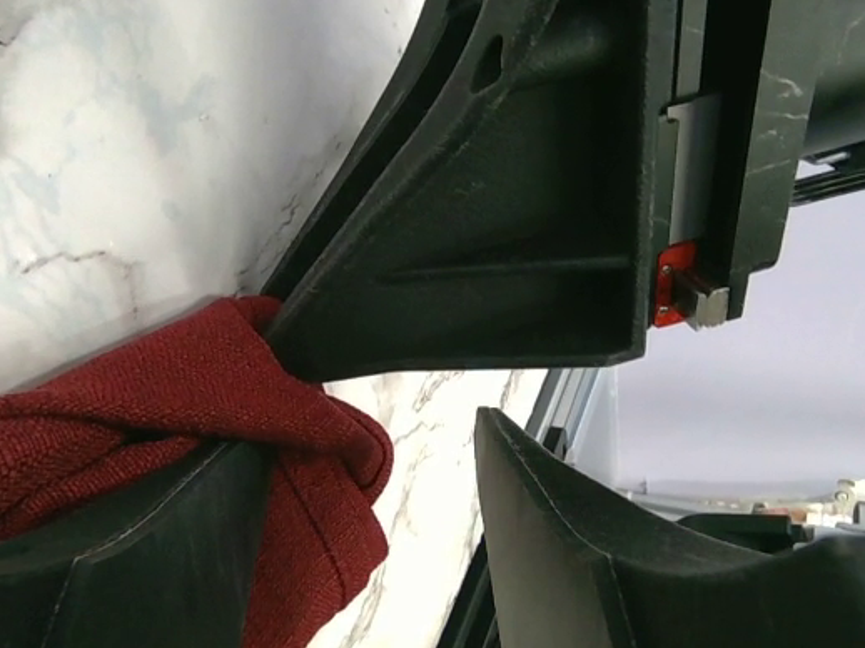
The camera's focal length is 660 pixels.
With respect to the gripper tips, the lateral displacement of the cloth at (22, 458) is 0.047 meters to the left.
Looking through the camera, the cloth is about 0.094 meters away.
